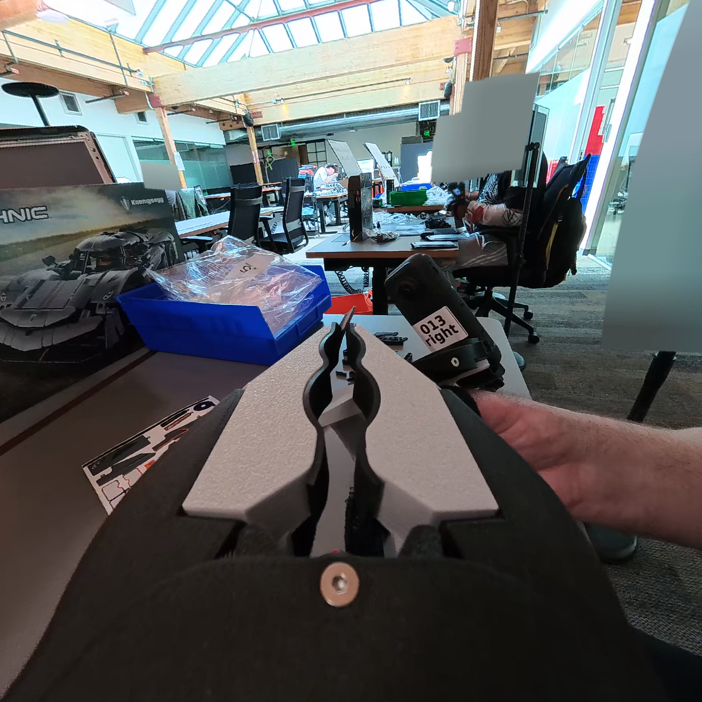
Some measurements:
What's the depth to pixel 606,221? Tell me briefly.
Approximately 3.52 m.
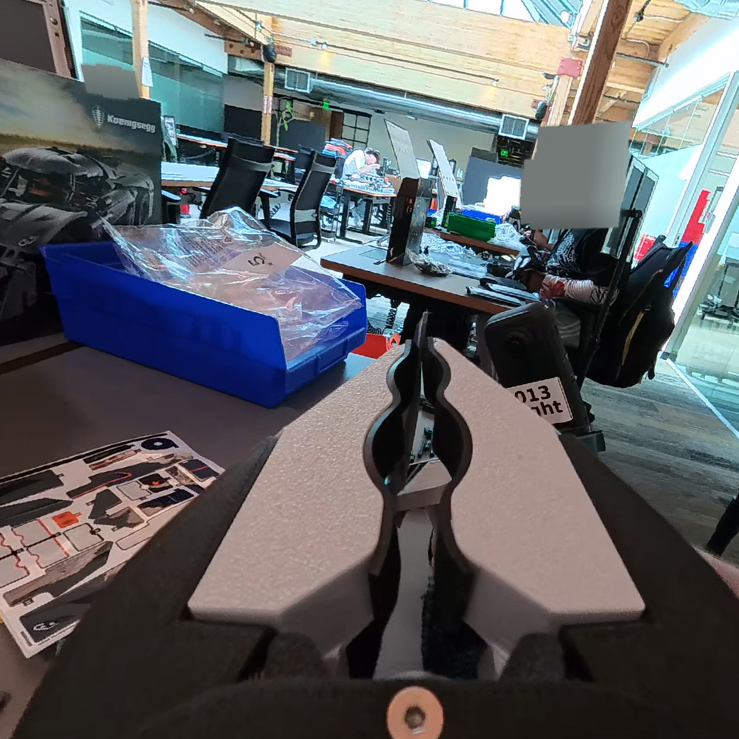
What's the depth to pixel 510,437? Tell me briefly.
Approximately 0.09 m.
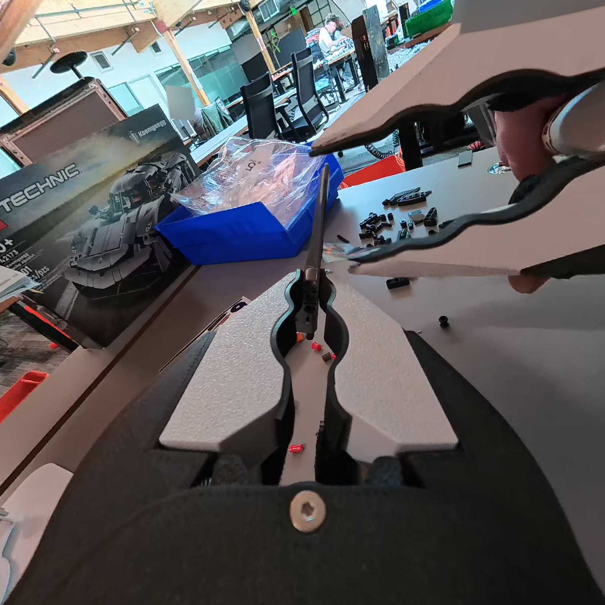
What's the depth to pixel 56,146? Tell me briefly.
Approximately 0.70 m.
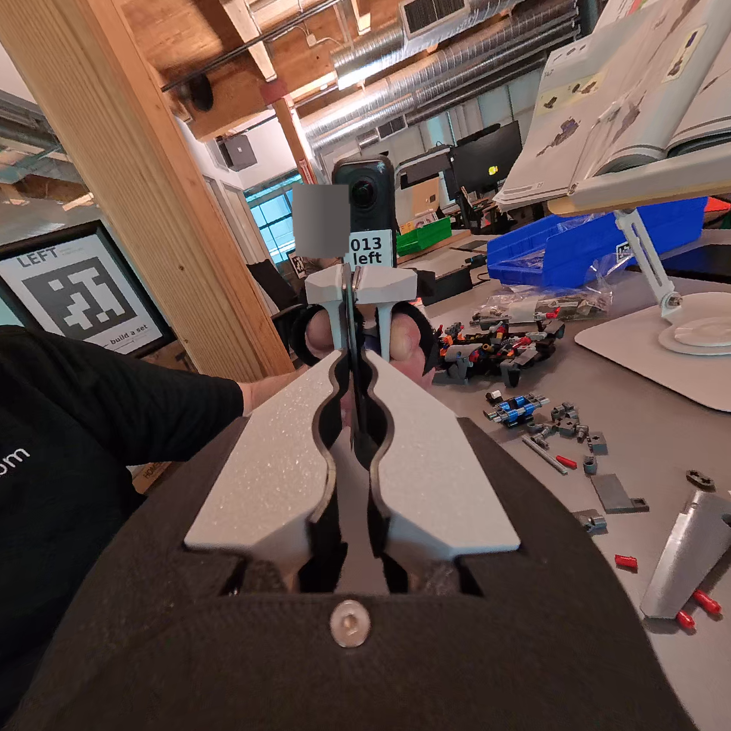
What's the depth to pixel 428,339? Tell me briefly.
Approximately 0.21 m.
